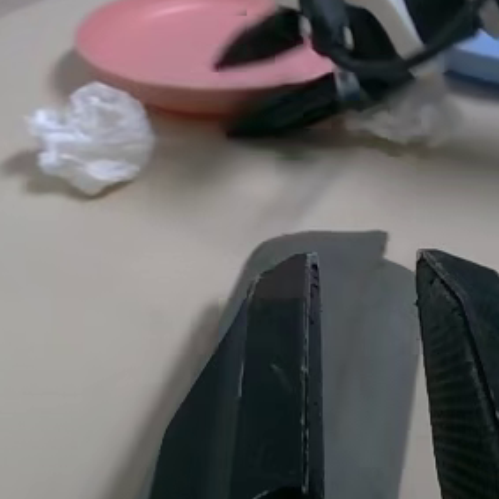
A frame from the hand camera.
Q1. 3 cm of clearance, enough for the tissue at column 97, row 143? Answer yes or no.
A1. no

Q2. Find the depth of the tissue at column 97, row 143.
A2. That's 13.0 in.

